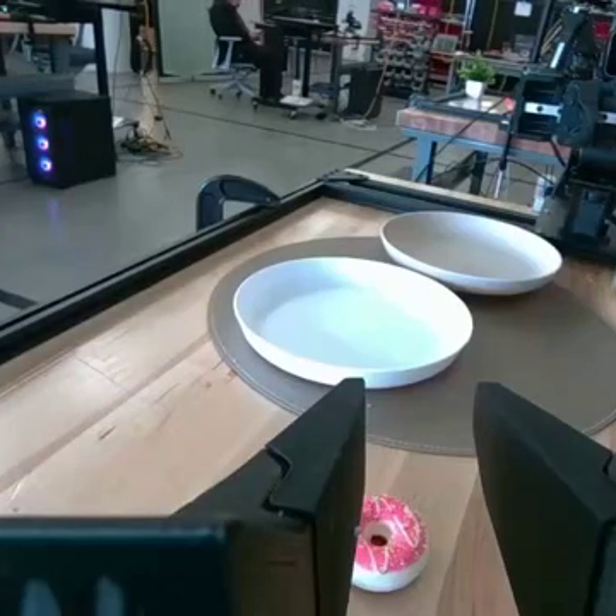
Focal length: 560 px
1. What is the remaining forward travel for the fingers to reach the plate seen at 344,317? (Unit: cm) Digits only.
37.1
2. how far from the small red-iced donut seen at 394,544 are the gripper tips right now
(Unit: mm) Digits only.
199
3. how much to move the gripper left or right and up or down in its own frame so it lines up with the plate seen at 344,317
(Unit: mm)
43 left / 117 down
